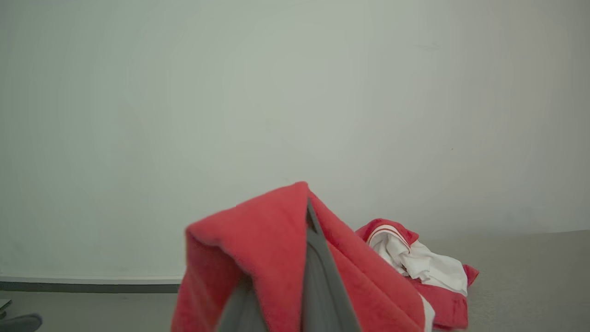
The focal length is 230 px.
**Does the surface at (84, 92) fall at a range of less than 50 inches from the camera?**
yes

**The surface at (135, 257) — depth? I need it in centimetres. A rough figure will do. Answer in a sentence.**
Measured from the camera, the surface at (135, 257) is 76 centimetres away.

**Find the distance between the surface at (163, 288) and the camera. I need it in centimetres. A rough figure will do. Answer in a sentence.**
The surface at (163, 288) sits 80 centimetres from the camera.

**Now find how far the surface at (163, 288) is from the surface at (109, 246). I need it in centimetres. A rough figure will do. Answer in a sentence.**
distance from the surface at (109, 246) to the surface at (163, 288) is roughly 23 centimetres

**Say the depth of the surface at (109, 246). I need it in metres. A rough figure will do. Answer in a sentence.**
The surface at (109, 246) is at a depth of 0.75 metres.

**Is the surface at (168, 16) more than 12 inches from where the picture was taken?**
yes

